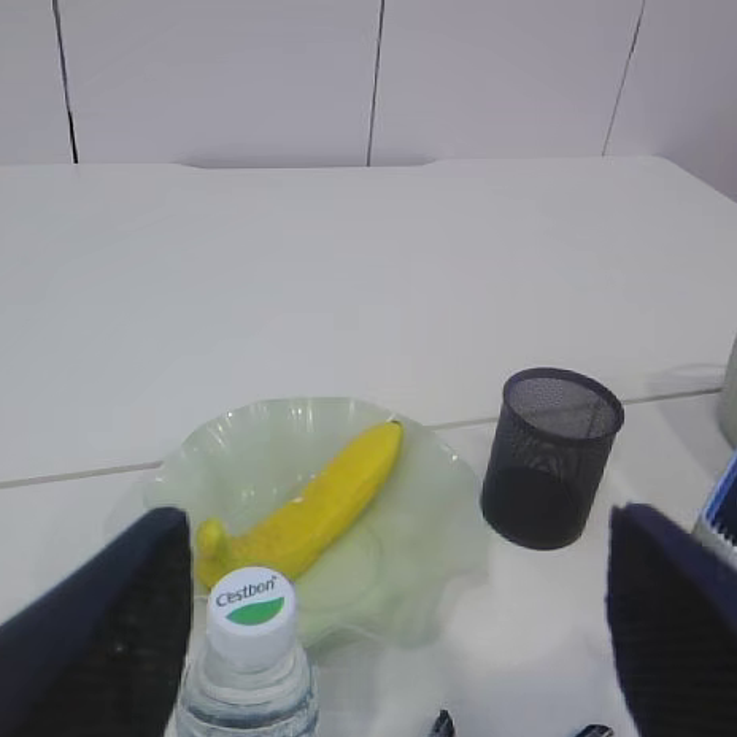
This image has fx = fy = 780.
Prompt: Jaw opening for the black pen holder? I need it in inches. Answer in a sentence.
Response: A gripper closing on the black pen holder needs an opening of about 3.0 in.

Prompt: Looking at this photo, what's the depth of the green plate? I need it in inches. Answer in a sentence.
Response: The green plate lies at roughly 21.2 in from the camera.

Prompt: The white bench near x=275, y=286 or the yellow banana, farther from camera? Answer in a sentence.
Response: Depth comparison of the white bench and the yellow banana: the farther is the white bench.

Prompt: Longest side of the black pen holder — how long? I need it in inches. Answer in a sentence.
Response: The longest measurement of the black pen holder is around 5.1 in.

